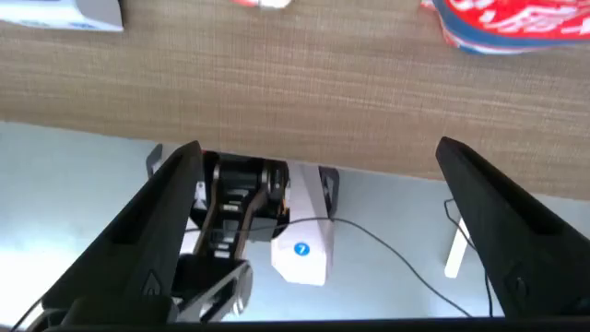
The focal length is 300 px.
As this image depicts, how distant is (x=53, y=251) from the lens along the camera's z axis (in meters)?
1.338

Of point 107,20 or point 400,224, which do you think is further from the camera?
point 400,224

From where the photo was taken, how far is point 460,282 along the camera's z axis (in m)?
1.125

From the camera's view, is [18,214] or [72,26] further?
[18,214]

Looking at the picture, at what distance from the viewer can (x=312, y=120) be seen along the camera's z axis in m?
0.276

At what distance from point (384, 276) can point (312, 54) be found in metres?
1.106

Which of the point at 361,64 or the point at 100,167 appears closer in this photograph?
the point at 361,64

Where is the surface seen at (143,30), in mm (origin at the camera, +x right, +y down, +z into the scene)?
(-136, -119, 268)

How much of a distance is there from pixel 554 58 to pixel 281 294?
1.232 metres

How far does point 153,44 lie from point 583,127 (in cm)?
38.2

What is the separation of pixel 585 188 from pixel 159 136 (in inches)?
15.91

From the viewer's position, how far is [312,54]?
0.258 meters

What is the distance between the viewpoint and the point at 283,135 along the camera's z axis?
11.17 inches

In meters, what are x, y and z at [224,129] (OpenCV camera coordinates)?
(-0.067, -0.033, 0.288)

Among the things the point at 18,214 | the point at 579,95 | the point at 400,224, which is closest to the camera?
the point at 579,95

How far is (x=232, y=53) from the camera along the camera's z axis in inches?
10.44

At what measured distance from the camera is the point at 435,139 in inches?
10.61

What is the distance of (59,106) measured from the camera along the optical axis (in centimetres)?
30.2

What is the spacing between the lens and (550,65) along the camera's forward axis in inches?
9.45

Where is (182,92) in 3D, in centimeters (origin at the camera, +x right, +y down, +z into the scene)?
(-10.6, -6.7, 28.2)

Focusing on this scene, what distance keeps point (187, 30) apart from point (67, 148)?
1201mm

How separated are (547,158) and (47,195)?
5.257ft

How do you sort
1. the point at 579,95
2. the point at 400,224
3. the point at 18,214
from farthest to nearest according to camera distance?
1. the point at 18,214
2. the point at 400,224
3. the point at 579,95
